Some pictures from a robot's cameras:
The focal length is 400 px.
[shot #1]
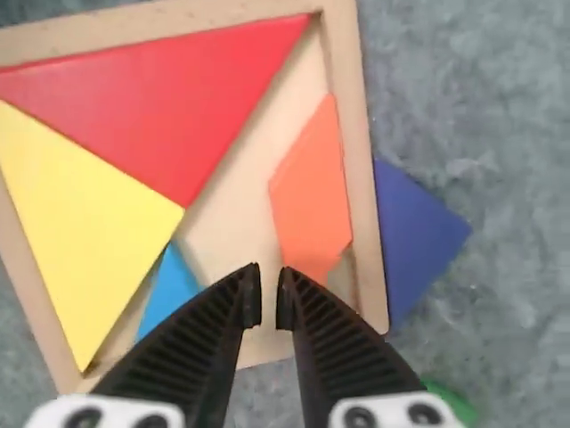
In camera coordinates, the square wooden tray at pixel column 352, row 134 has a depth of 5.4 inches.
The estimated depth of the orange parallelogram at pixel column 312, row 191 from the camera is 5.6 inches.
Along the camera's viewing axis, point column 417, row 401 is 3.0 inches out.
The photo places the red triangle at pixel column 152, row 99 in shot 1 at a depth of 5.0 inches.
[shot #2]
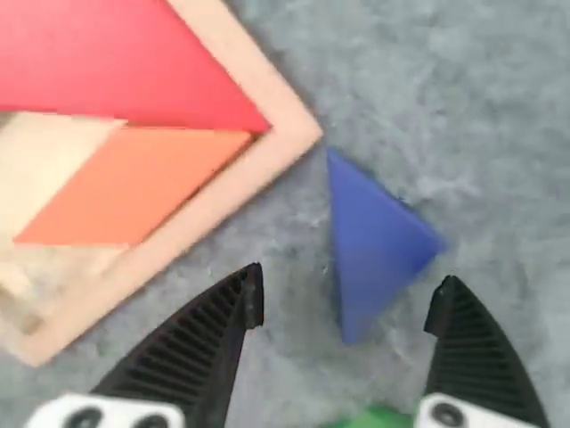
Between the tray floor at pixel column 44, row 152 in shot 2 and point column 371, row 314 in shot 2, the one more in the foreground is the tray floor at pixel column 44, row 152 in shot 2.
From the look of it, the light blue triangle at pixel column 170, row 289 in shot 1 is 5.6 inches from the camera.
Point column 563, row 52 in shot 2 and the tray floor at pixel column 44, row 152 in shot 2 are 6.2 inches apart.
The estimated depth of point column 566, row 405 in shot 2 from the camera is 6.9 inches.
